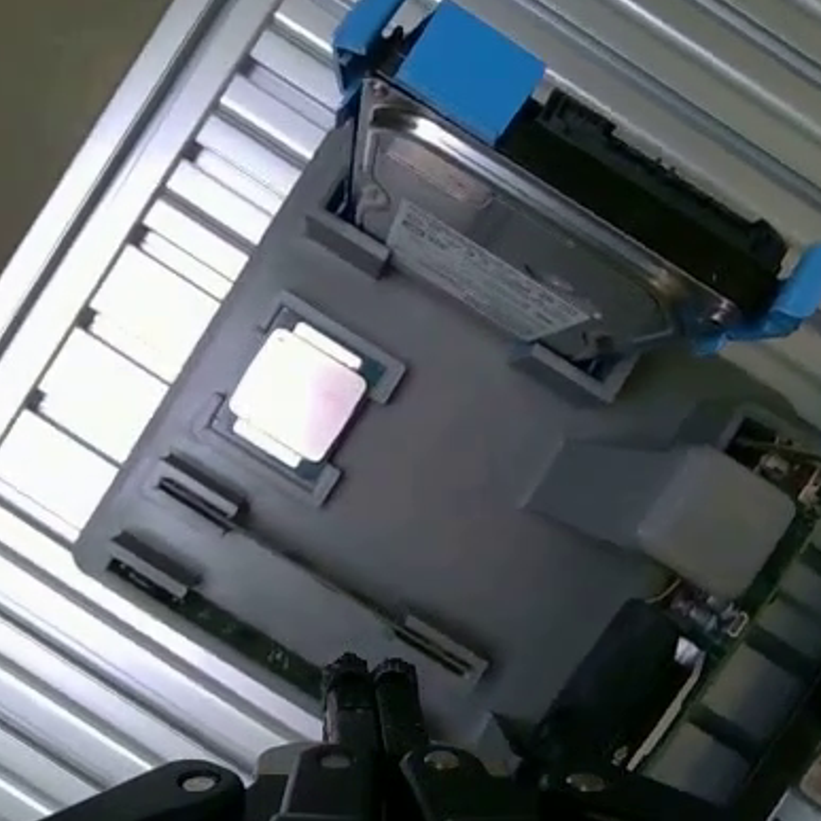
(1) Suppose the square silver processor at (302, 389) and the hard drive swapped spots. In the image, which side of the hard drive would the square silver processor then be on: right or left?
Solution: right
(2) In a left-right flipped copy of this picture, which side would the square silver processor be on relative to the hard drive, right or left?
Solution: right
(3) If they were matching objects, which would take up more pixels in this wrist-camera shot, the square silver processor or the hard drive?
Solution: the hard drive
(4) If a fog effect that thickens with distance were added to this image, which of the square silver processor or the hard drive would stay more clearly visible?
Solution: the hard drive
